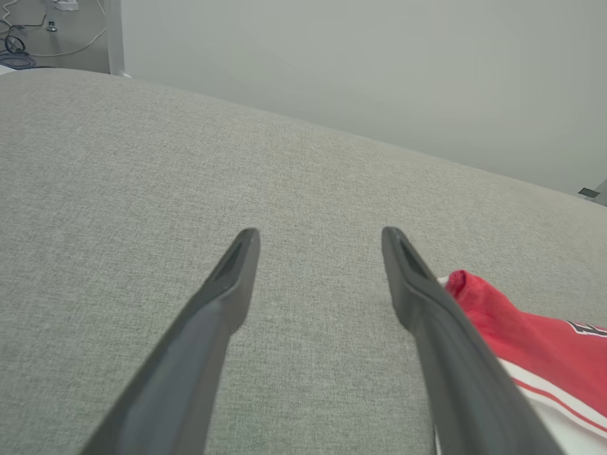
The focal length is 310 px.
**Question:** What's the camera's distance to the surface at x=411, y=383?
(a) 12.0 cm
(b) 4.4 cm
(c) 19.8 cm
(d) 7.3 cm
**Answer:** (c) 19.8 cm

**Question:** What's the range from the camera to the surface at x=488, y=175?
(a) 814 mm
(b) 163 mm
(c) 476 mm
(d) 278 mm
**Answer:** (c) 476 mm

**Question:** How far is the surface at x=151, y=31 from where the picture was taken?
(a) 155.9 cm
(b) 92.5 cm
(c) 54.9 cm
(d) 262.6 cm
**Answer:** (c) 54.9 cm

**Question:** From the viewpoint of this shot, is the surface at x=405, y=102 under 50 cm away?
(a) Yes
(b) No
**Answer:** (b) No

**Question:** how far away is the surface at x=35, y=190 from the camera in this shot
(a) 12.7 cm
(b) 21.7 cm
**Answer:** (b) 21.7 cm

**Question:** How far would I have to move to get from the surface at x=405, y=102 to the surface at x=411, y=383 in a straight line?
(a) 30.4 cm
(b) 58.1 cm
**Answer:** (b) 58.1 cm

